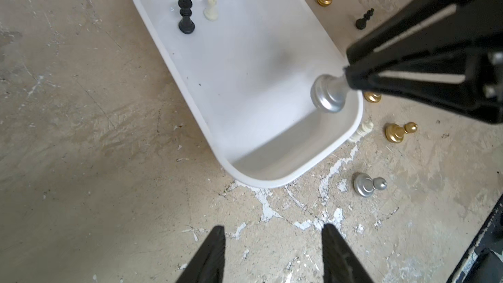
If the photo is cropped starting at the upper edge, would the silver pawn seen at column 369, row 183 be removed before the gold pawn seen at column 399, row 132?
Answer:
no
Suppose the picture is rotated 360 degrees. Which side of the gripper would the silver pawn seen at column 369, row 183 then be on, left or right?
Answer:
right
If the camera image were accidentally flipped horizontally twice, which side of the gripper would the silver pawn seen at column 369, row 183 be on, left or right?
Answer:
right
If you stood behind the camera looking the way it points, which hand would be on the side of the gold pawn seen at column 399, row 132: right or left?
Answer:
right
